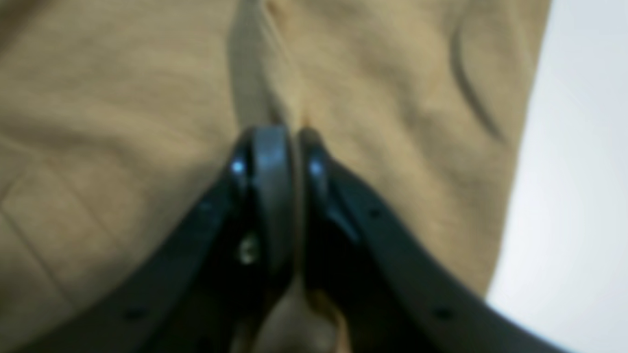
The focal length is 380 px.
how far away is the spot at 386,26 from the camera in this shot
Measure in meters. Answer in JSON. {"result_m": 0.123}
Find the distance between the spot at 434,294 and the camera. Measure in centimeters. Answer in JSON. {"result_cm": 6.2}
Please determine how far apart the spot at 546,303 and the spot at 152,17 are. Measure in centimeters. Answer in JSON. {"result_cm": 15.1}
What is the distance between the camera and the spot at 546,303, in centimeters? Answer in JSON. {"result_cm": 11.1}
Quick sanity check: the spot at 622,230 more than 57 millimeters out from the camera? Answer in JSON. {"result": true}
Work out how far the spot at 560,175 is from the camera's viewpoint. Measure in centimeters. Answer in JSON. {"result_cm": 12.3}
